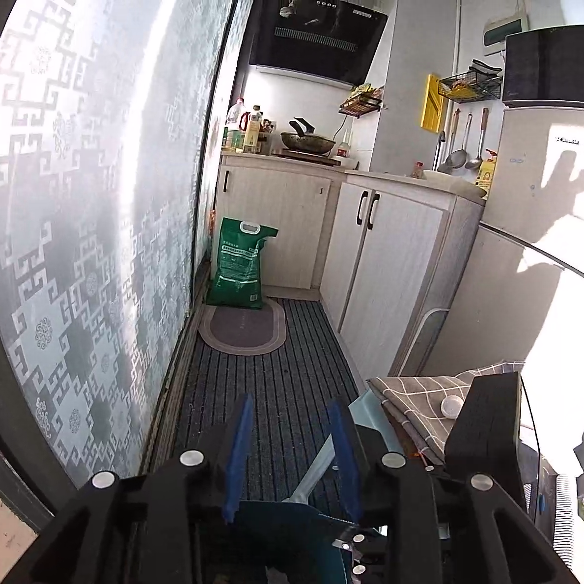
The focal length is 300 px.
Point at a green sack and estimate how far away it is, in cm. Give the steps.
Position in the image: (237, 280)
Endpoints: (234, 306), (250, 222)
Span in pixels = √((250 - 234)² + (306 - 222)²) = 86 px
True span ≈ 41.1 cm
Depth = focal length × true span / span in pixels = 300 × 41.1 / 86 = 143.4 cm
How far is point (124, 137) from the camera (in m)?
0.290
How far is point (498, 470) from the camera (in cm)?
7.4
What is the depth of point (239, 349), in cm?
114.8
